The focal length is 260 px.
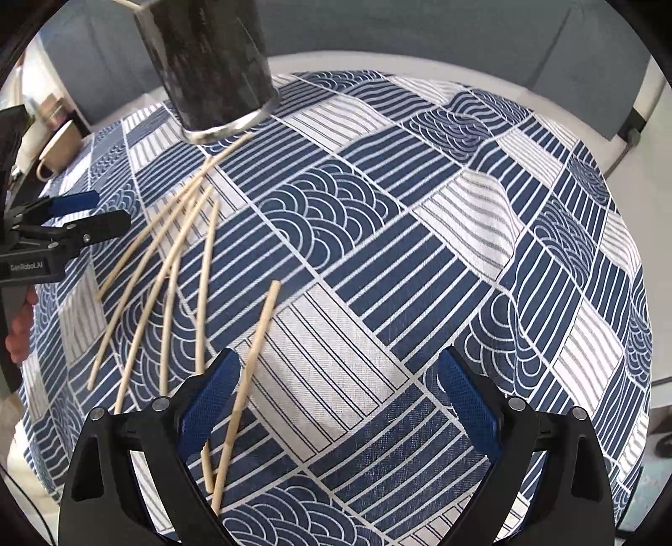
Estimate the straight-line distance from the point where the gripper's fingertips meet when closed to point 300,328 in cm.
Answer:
2.2

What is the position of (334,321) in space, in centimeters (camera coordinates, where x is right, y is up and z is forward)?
(0.0, -2.2, 13.5)

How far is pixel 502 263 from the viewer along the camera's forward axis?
0.143 meters

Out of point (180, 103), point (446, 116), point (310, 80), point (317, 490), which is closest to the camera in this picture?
point (317, 490)

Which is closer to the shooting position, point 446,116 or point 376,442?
point 376,442

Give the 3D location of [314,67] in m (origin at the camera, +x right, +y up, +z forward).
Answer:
(-0.028, 0.291, 0.267)

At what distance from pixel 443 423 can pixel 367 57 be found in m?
0.425

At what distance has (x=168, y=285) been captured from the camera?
146 mm

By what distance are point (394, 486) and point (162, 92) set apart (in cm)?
60.6

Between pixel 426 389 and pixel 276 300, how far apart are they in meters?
0.094

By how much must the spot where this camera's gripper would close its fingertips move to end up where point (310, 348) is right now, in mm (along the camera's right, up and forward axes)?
(-14, 1, 1)

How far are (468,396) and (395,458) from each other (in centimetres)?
5.9

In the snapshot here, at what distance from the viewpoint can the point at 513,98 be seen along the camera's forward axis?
0.263 m

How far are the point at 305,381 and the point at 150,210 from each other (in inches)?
7.36

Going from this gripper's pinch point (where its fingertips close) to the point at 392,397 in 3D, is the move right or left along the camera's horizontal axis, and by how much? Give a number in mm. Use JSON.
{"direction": "right", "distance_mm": 28}

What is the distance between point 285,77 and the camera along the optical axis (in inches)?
9.84

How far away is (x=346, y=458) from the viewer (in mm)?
107

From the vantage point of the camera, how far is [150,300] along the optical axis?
0.458 ft

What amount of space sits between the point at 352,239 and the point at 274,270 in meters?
0.049

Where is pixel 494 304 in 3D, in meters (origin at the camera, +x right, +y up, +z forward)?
(0.096, -0.015, 0.133)

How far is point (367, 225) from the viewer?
157 millimetres

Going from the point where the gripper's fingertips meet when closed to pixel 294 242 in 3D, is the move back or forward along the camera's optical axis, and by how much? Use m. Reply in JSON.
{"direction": "forward", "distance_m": 0.025}

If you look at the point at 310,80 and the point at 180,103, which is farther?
the point at 310,80

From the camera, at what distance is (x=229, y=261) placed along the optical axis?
0.151 meters

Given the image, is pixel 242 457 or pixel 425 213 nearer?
pixel 242 457

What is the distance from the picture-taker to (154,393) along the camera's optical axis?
0.392 feet

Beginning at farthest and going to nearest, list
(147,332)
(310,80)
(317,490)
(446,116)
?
(310,80), (446,116), (147,332), (317,490)
